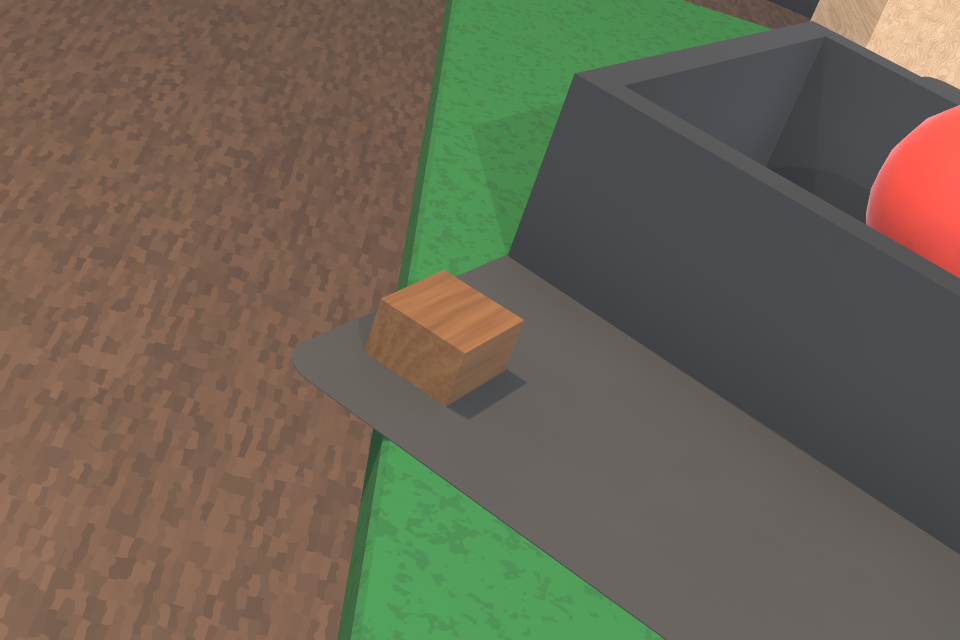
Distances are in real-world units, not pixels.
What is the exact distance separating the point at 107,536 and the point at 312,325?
442 mm

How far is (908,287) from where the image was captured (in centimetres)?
44.4

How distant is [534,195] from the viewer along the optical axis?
0.519 m

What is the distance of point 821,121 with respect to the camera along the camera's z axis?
0.646 metres

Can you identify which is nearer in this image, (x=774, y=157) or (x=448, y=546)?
(x=448, y=546)

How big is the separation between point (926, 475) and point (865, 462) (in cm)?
2.0

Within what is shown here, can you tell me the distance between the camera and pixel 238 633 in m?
1.198

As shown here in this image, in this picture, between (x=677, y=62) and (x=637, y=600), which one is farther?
(x=677, y=62)

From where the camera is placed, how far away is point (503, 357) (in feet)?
1.501

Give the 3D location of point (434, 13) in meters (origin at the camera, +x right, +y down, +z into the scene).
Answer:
(-0.083, -0.559, 2.624)

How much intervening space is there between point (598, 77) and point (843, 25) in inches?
64.96

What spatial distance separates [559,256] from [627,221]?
0.033 m

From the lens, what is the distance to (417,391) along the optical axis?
0.440 meters

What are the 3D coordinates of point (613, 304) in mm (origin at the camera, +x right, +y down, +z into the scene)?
(47, -5, 511)

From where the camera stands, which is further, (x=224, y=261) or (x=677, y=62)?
(x=224, y=261)

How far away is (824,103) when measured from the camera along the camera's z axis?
643 millimetres

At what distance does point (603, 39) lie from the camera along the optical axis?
0.780 metres
